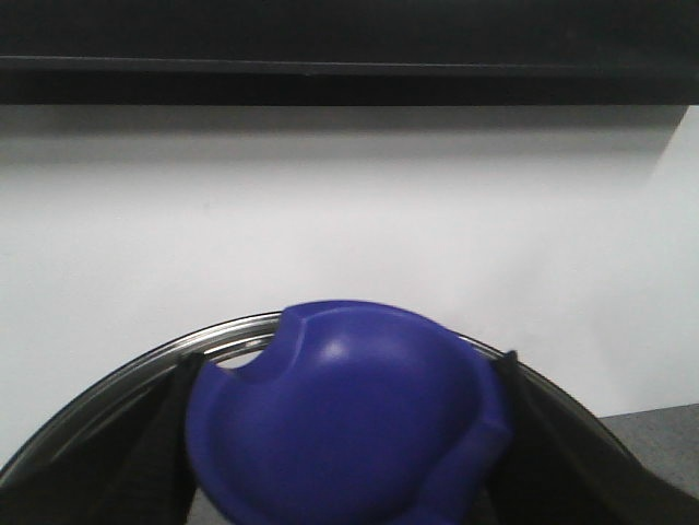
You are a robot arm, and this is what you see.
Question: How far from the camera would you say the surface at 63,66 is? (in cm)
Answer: 25.1 centimeters

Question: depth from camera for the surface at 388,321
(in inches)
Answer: 4.6 inches

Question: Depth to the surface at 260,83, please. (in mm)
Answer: 276 millimeters

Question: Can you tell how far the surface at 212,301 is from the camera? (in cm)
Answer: 38.7 centimeters

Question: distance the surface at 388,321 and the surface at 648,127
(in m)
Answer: 0.380 meters

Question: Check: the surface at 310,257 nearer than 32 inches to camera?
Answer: yes

